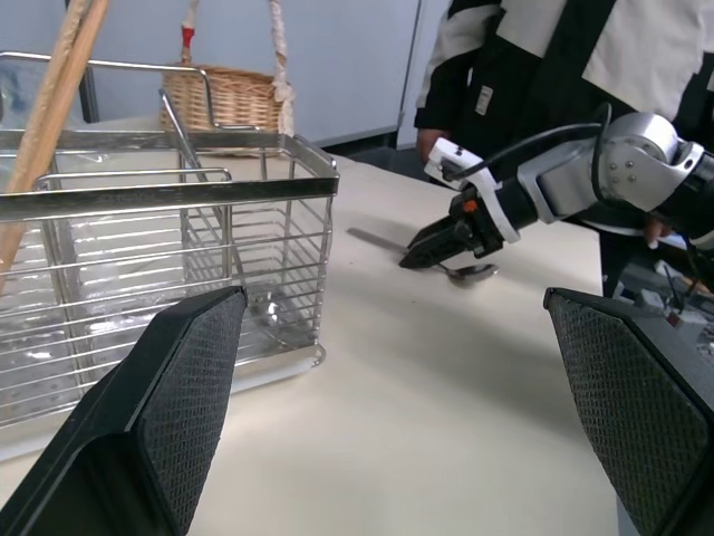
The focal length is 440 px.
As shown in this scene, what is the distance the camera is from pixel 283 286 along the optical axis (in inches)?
10.50

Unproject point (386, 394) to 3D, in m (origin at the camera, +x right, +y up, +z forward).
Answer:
(0.019, -0.083, 0.295)

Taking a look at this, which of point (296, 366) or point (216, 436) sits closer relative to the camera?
point (216, 436)

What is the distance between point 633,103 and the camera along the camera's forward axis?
2.194ft

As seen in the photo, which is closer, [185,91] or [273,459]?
[273,459]

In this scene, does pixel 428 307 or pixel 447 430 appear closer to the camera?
pixel 447 430

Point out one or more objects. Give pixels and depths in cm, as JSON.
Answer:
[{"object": "person", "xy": [524, 68], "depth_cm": 73.0}]

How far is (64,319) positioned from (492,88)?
0.763 metres

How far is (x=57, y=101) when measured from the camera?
8.23 inches

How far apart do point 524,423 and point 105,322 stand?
0.840ft

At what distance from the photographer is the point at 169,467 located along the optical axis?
2.51 inches

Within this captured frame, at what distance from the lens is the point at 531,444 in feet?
0.893

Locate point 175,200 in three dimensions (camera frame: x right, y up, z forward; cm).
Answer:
(-7.8, 3.0, 18.9)

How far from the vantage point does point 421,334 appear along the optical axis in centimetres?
35.7

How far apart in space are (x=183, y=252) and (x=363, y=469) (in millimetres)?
150

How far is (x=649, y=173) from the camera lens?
0.320 m

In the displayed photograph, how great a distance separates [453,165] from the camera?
40.2 cm

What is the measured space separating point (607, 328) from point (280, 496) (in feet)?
0.645
